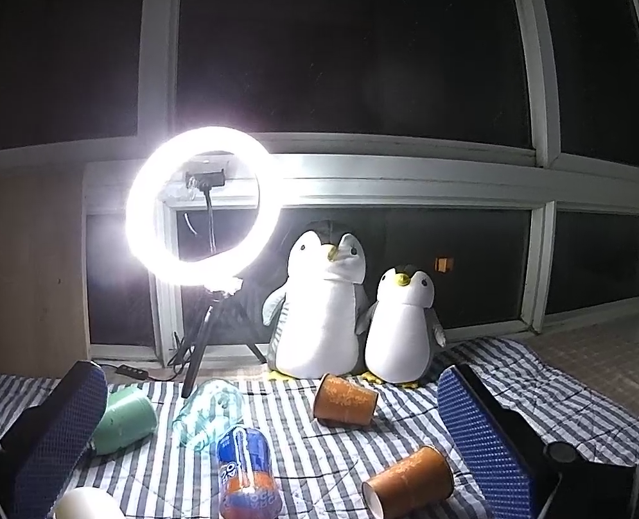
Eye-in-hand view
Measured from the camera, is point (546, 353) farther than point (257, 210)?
yes
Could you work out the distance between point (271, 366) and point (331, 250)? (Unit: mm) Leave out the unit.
250
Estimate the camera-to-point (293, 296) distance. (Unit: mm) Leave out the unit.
722
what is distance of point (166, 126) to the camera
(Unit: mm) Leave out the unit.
659
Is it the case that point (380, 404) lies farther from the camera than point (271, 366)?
no
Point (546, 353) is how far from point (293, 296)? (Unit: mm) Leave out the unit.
597
